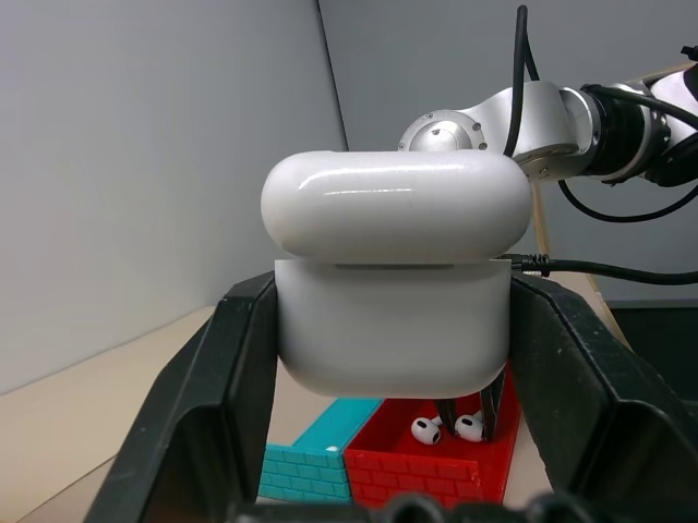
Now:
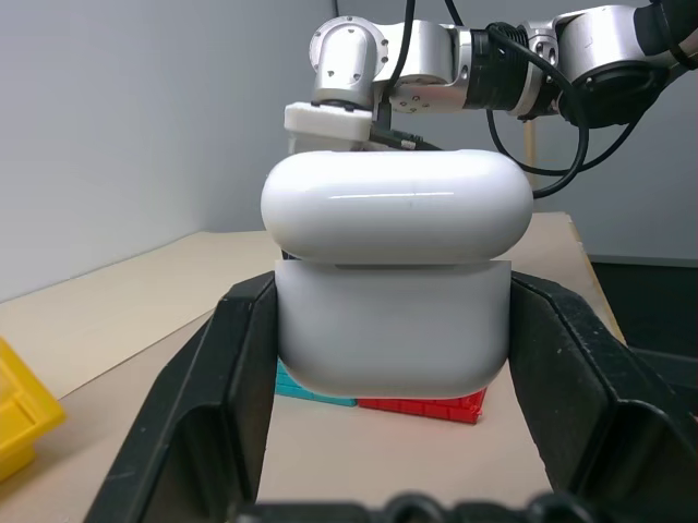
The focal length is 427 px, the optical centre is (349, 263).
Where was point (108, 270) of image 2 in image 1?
[110, 354]
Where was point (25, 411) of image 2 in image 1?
out of view
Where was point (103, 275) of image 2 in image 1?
[104, 359]
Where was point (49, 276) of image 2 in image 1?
[49, 363]
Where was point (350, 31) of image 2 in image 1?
moved
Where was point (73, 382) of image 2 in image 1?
[51, 488]
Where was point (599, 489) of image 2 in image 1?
on the gripper
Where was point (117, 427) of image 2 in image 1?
out of view
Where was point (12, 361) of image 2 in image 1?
out of view
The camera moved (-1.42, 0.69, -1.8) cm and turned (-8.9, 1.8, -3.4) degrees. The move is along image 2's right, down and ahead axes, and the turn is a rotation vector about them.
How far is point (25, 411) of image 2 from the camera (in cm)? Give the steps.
Match in image 1: out of view, so can't triangulate
Depth by eye ≈ 22.9 cm
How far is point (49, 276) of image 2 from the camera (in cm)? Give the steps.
Match in image 1: (49, 363)
Lens distortion: too large to triangulate
Depth by eye ≈ 67.0 cm
